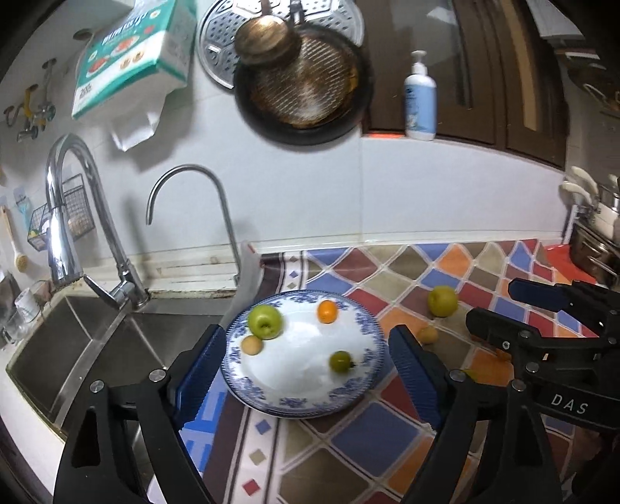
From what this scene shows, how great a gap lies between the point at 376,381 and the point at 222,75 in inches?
20.60

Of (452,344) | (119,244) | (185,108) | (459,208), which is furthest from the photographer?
(459,208)

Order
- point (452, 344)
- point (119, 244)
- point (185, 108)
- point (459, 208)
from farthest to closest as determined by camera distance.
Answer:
point (459, 208) > point (119, 244) > point (185, 108) > point (452, 344)

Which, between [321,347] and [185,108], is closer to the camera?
[321,347]

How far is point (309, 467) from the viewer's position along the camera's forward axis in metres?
0.17

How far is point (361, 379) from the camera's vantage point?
0.810ft

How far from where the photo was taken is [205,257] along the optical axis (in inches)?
19.04

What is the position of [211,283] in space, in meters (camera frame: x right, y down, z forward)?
(-0.199, 0.043, 0.468)

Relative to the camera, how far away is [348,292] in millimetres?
406

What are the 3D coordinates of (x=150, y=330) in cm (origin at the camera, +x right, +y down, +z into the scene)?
(-30.4, 13.1, 37.6)

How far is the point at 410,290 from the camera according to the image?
0.39m

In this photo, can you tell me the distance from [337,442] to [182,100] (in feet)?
1.86

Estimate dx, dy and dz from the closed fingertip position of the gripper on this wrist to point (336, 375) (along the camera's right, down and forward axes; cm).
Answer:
(3.6, 9.9, 13.1)

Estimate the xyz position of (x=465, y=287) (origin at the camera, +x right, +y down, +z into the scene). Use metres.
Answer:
(0.299, 0.046, 0.377)

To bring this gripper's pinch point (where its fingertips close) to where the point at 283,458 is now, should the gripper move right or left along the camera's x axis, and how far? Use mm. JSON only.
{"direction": "left", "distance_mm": 24}

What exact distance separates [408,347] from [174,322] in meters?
0.43

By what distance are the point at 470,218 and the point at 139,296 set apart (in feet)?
2.49

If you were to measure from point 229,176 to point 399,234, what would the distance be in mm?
352

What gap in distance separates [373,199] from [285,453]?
0.42 meters

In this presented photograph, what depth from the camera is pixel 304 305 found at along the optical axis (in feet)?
1.23

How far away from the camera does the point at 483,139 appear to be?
0.40m

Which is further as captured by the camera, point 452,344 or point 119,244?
point 119,244

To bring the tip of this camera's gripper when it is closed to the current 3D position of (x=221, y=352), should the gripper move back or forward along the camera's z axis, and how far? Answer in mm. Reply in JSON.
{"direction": "back", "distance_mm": 26}

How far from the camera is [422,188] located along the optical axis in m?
0.41

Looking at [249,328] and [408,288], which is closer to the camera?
[249,328]

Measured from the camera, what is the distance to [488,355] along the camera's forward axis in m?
0.24

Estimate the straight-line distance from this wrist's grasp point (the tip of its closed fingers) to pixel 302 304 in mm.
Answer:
249
